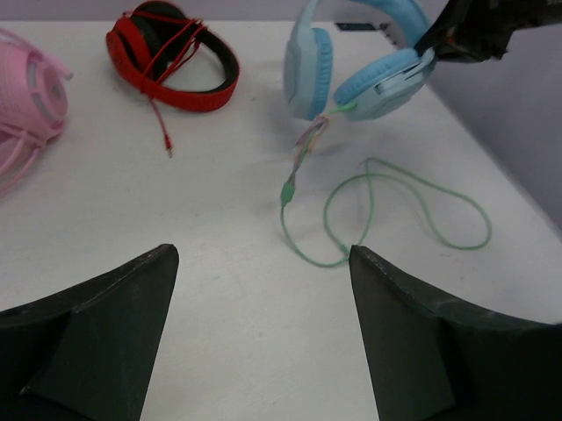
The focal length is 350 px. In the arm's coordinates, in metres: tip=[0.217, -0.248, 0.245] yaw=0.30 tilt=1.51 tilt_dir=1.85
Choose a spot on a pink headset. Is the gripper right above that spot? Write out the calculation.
Pink headset: at (33, 104)
Going straight down, the gripper lands at: (203, 366)
Gap right in the picture ≈ -0.216 m
Gap up in the picture ≈ 0.230 m
Picture right, in the arm's axes = (cos(yaw), sin(yaw)) = (cos(0.30), sin(0.30)) = (0.955, 0.296)
Picture up, in the arm's axes = (-sin(yaw), cos(yaw)) = (-0.296, 0.955)
Move = gap right × picture right + gap up × picture up = -0.216 × (0.955, 0.296) + 0.230 × (-0.296, 0.955) = (-0.274, 0.156) m
Target = tip + move = (0.217, -0.248) + (-0.274, 0.156) = (-0.057, -0.092) m
Distance to move = √((-0.274)² + 0.156²) = 0.315 m
Lined up (within 0.02 m)? 0.315 ≥ 0.02, so no
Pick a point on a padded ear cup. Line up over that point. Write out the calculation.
Padded ear cup: at (151, 39)
Going straight down, the gripper lands at: (203, 366)
Gap right in the picture ≈ -0.127 m
Gap up in the picture ≈ 0.379 m
Picture right, in the arm's axes = (cos(yaw), sin(yaw)) = (cos(0.30), sin(0.30)) = (0.955, 0.296)
Picture up, in the arm's axes = (-sin(yaw), cos(yaw)) = (-0.296, 0.955)
Move = gap right × picture right + gap up × picture up = -0.127 × (0.955, 0.296) + 0.379 × (-0.296, 0.955) = (-0.233, 0.324) m
Target = tip + move = (0.217, -0.248) + (-0.233, 0.324) = (-0.016, 0.076) m
Distance to move = √((-0.233)² + 0.324²) = 0.399 m
Already lined up (within 0.02 m)? 0.399 ≥ 0.02, so no
